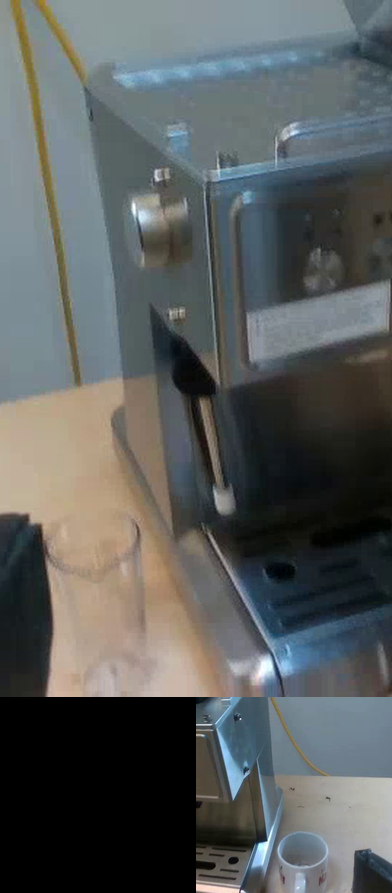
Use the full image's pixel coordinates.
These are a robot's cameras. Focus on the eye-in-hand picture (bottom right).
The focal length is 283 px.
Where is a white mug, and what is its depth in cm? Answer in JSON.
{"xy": [302, 857], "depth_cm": 50.9}
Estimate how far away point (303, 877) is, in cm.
43.2
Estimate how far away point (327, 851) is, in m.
0.451
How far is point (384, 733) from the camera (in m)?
1.186
